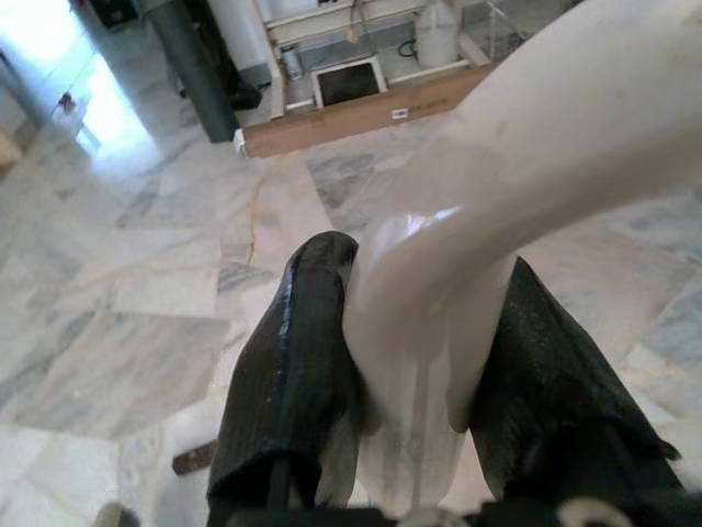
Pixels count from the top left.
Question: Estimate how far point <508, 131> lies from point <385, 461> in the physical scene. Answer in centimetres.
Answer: 5.9 centimeters

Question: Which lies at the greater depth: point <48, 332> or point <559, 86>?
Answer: point <48, 332>

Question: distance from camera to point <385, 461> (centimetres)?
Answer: 7.9 centimeters

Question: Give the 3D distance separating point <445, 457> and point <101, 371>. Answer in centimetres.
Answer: 113.3 centimeters

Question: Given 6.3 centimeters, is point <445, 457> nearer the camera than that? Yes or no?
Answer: no

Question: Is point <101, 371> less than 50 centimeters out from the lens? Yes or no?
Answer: no

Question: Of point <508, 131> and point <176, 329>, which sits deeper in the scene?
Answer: point <176, 329>

